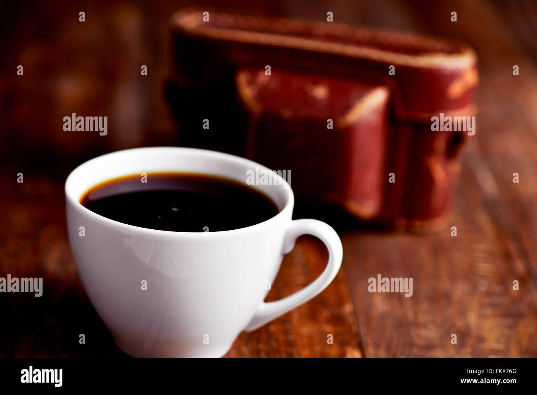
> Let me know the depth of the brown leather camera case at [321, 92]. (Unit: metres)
0.489
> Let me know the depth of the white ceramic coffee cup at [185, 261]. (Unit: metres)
0.339
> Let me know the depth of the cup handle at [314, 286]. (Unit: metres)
0.366
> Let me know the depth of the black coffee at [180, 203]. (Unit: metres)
0.377
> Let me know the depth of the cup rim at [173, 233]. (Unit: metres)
0.333
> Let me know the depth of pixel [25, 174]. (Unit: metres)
0.518
